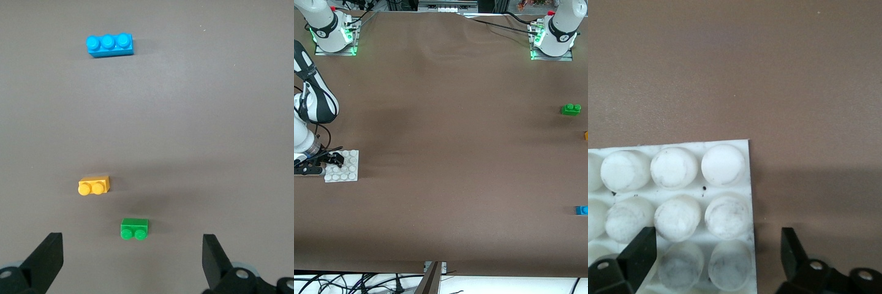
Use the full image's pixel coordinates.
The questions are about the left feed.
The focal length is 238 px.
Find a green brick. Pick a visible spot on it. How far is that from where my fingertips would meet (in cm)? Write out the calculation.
Where the fingertips would meet: pixel (134, 239), depth ≈ 16.4 cm
Green brick: pixel (135, 229), depth ≈ 55.0 cm
Forward = object depth - fingertip depth = 55.0 - 16.4 = 38.6 cm
Right of the fingertips ≈ -2.2 cm
Down from the fingertips ≈ 12.3 cm
Straight-line distance = sqrt(forward^2 + right^2 + down^2) = sqrt(38.6^2 + (-2.2)^2 + 12.3^2) = 40.6 cm
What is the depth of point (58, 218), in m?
0.599
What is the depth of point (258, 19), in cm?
51.3
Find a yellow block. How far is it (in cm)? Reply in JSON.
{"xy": [94, 185], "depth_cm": 52.7}
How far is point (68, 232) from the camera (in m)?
0.604
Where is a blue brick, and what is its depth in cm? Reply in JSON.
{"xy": [109, 44], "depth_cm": 48.5}
